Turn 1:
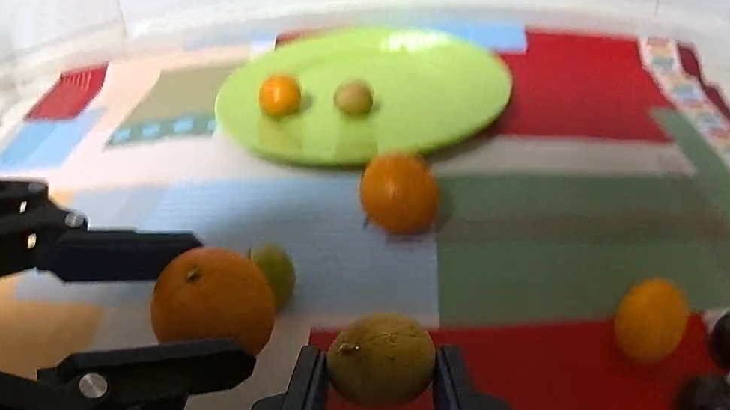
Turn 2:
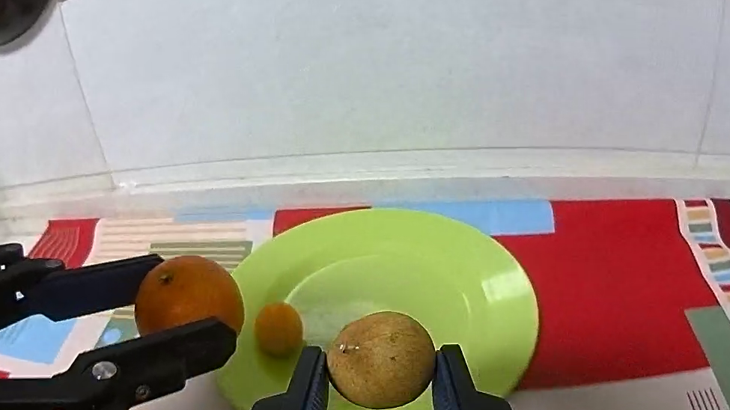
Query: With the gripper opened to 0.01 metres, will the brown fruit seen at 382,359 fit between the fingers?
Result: No
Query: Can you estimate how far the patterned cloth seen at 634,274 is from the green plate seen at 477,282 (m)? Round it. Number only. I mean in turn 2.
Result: 0.13
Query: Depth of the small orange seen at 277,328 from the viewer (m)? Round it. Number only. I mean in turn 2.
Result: 0.28
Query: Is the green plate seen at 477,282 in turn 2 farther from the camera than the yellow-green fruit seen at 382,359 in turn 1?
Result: Yes
